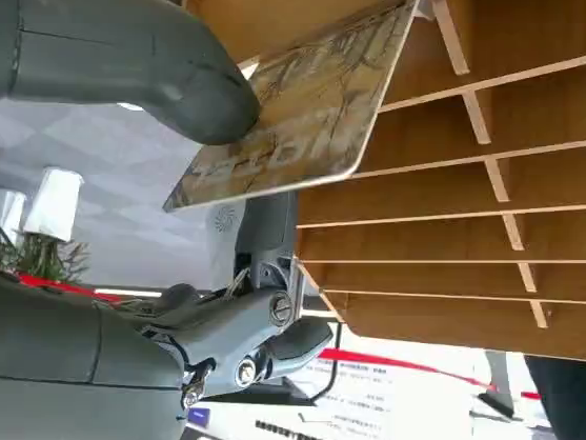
Can you tell how far the surface at x=413, y=240 is from the camera in cm? Answer in JSON. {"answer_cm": 20.6}
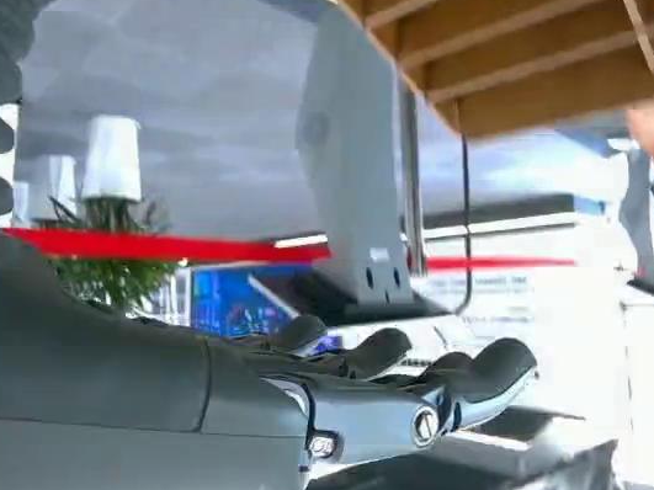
Can you tell how far the surface at x=53, y=24 is from the camera in cm? Answer in JSON. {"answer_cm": 190.0}
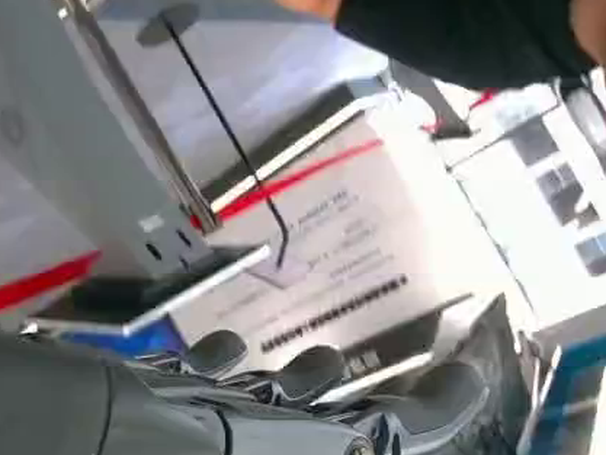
Can you tell how far the surface at x=374, y=208 is from the camera in cm? Answer in JSON. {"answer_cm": 601.7}
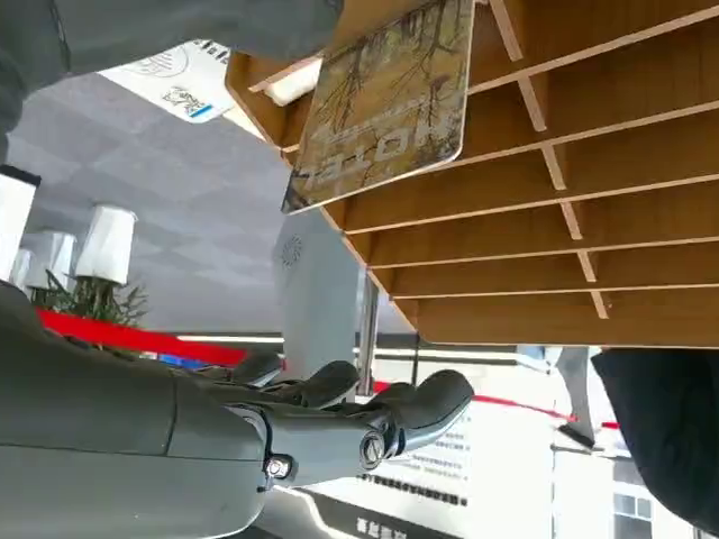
Can you tell how far the surface at x=544, y=197 is from the camera in cm? Answer in JSON. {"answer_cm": 18.2}
